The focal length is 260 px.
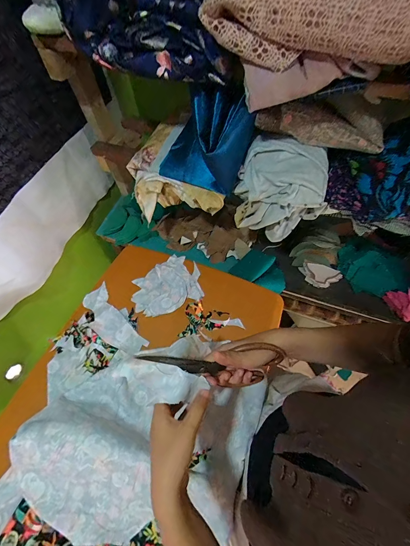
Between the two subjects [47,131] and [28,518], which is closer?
[28,518]

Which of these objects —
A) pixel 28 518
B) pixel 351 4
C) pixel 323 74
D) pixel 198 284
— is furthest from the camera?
pixel 198 284

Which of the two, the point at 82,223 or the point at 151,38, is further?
the point at 82,223

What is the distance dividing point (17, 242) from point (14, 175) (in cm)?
17.4

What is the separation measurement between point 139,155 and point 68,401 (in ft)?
1.829

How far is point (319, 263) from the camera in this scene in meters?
0.756

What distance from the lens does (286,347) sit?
1.164 ft

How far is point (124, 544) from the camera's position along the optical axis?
411mm

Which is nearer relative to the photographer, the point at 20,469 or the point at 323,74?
the point at 323,74

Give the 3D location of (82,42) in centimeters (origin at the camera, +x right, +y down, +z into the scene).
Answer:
(-20.8, -39.2, 44.0)

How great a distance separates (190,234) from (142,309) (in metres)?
0.315

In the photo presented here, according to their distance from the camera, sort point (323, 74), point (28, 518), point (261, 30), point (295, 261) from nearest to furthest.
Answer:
point (261, 30) < point (323, 74) < point (28, 518) < point (295, 261)

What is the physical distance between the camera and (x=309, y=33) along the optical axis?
1.102 ft

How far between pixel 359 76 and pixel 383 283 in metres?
0.533

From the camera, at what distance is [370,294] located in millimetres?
713

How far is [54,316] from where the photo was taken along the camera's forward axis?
3.084 ft

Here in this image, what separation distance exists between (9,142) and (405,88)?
0.794 metres

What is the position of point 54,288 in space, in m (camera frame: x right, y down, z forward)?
(-0.547, 0.056, 0.936)

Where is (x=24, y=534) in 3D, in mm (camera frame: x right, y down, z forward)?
(-293, 427, 416)

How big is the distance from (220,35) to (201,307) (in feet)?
1.607

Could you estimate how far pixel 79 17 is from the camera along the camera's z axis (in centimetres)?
41.5

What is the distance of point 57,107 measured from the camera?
678mm

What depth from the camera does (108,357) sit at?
1.884 ft
